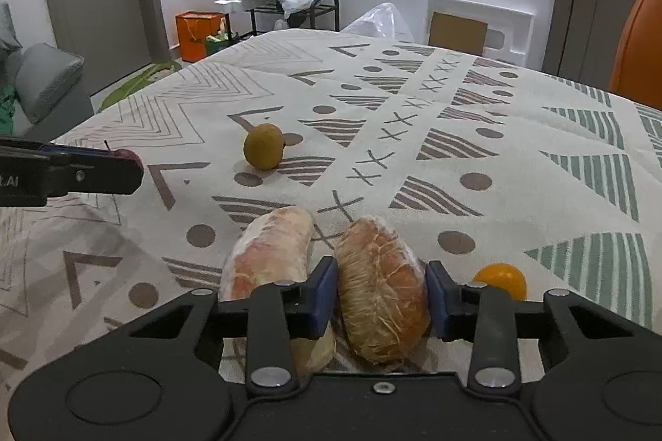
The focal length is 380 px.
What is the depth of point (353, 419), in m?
0.048
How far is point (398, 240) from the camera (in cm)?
13.8
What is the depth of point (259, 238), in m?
0.167
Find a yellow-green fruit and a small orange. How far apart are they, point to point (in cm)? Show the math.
Yellow-green fruit: pixel (263, 148), depth ≈ 22.0 cm
Small orange: pixel (502, 275), depth ≈ 14.7 cm
Difference in the image plane ≈ 13.3 cm
Depth difference = 22.0 - 14.7 = 7.3 cm
Total distance = √(difference in the image plane² + depth difference²) = √(13.3² + 7.3²) = 15.2 cm
